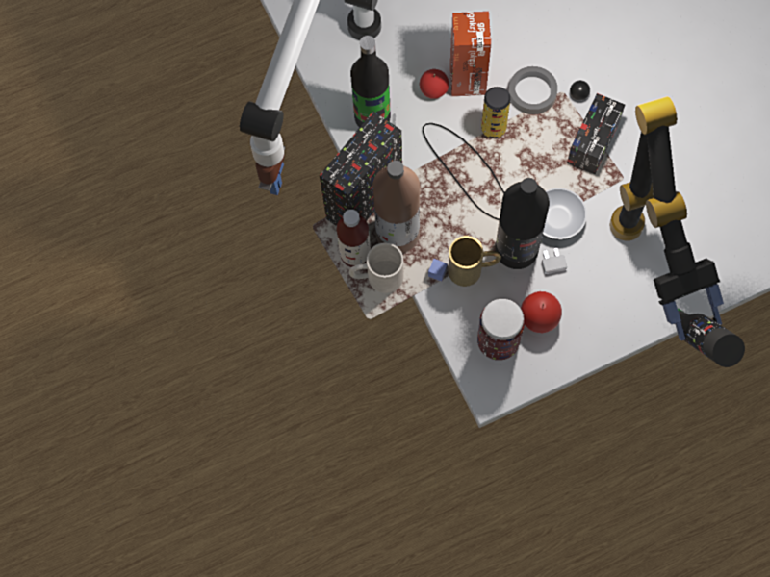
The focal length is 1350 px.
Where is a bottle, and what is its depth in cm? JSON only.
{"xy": [353, 238], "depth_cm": 257.5}
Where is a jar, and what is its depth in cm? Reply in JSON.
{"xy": [500, 329], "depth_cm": 251.3}
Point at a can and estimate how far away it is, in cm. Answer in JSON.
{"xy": [496, 112], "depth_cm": 268.4}
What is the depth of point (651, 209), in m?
2.37
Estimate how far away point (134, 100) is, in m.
3.85
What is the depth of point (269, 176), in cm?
244.7
